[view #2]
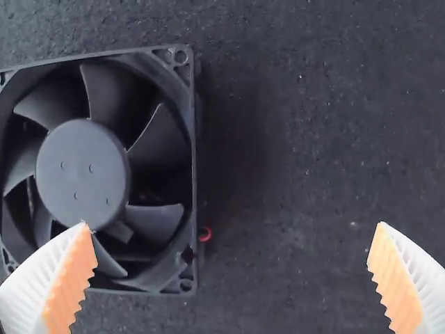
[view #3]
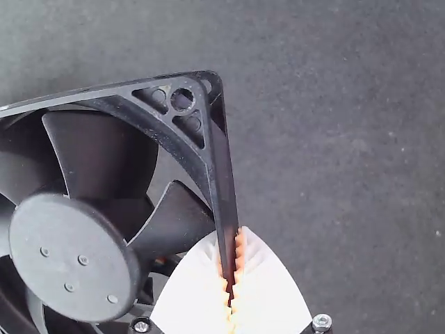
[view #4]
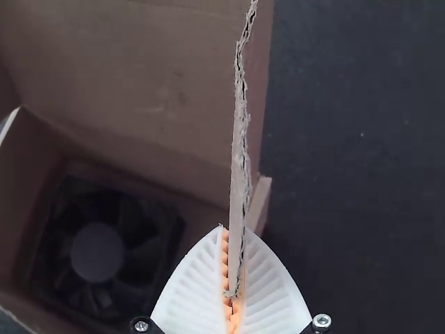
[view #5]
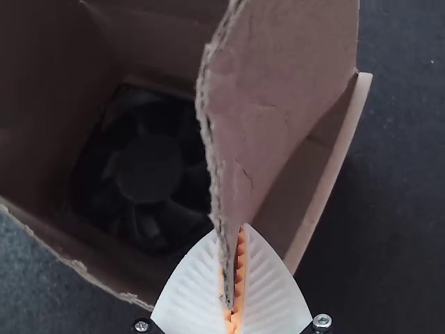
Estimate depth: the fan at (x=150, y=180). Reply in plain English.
Relative to the camera, the fan at (x=150, y=180) sits at a depth of 8.7 inches.
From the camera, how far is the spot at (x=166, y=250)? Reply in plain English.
In camera coordinates, the spot at (x=166, y=250) has a depth of 8.5 inches.
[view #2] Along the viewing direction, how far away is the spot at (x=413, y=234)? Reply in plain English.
The range from the camera to the spot at (x=413, y=234) is 6.7 inches.
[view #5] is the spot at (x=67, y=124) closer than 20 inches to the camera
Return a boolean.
True
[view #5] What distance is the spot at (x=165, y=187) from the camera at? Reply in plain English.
The spot at (x=165, y=187) has a depth from the camera of 8.6 inches.
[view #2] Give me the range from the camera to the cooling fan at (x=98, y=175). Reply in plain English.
The z-distance from the camera to the cooling fan at (x=98, y=175) is 5.3 inches.
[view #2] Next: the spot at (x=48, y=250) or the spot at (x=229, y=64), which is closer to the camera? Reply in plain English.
Looking at the spot at (x=48, y=250) and the spot at (x=229, y=64), what sits nearer the lens is the spot at (x=48, y=250).
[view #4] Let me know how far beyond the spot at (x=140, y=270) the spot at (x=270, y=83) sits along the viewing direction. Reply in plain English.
Seen from the camera, the spot at (x=270, y=83) lies further off than the spot at (x=140, y=270) by about 2.8 inches.
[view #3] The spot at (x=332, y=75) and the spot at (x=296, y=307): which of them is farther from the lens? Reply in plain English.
Of the spot at (x=332, y=75) and the spot at (x=296, y=307), the camera is farther from the spot at (x=332, y=75).
